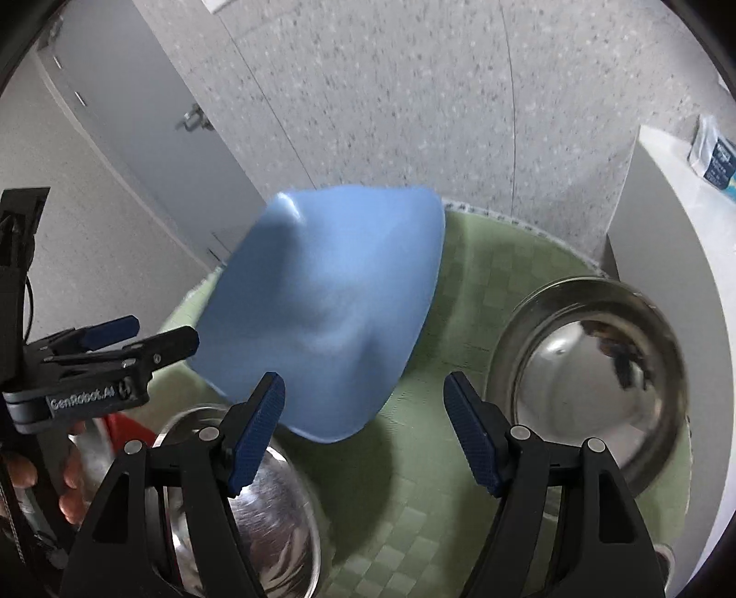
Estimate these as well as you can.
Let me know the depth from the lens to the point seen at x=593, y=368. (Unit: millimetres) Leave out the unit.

135

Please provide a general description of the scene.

A wrist or hand-held camera looks over a green checked surface on which a blue plate-like object and shiny metal bowls are placed. Black gripper jaws extend into the view from the bottom, and another gripper device appears at the left with a person's fingers near it. A speckled wall and a grey door are visible in the background.

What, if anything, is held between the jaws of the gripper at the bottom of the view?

Nothing; the jaws are open.

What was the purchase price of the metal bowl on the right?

The price of the bowl cannot be determined from the photo.

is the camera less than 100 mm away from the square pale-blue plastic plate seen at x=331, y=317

no

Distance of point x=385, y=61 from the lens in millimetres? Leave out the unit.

437

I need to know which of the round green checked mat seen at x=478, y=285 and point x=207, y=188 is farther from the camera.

point x=207, y=188

